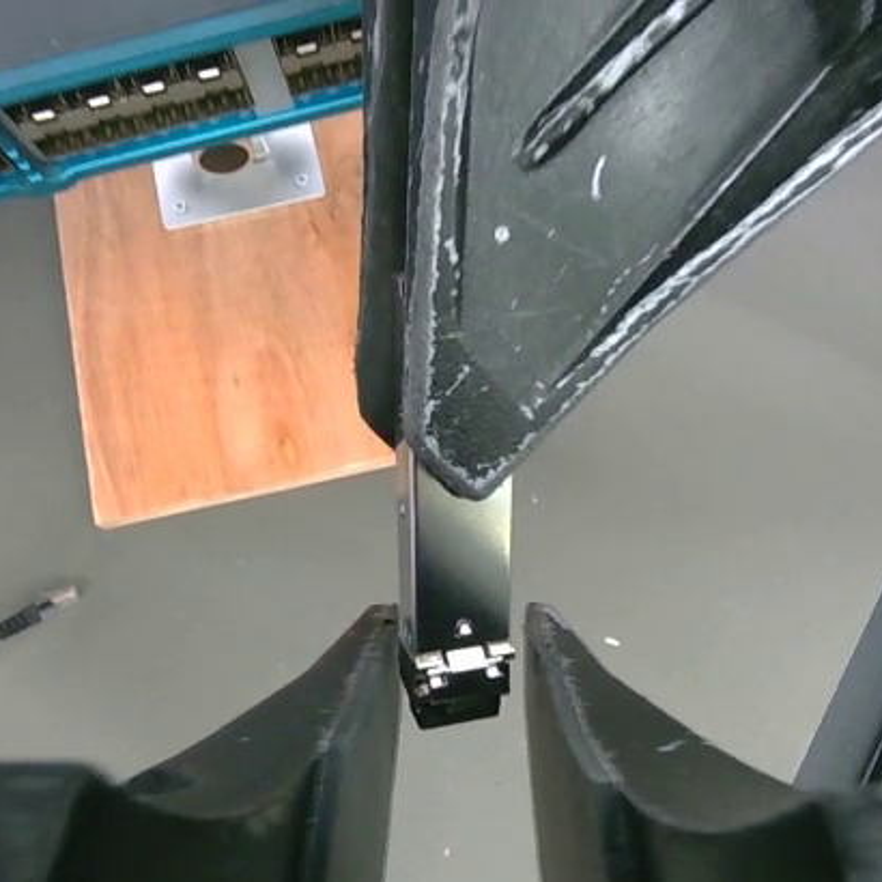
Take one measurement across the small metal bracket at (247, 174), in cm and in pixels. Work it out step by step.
True size: about 10.0 cm
Opposite edges: (158, 195), (317, 159)
Apparent size = sqrt((317 - 158)^2 + (195 - 159)^2) = 163 px
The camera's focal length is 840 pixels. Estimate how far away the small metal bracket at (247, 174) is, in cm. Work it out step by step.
Depth = focal length * true size / apparent size = 840 * 10.0 / 163 = 51.5 cm
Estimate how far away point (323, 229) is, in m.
0.504
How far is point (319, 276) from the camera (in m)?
0.497
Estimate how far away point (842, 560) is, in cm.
47.0
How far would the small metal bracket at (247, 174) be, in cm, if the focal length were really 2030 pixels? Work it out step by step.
Depth = focal length * true size / apparent size = 2030 * 10.0 / 163 = 124.5 cm
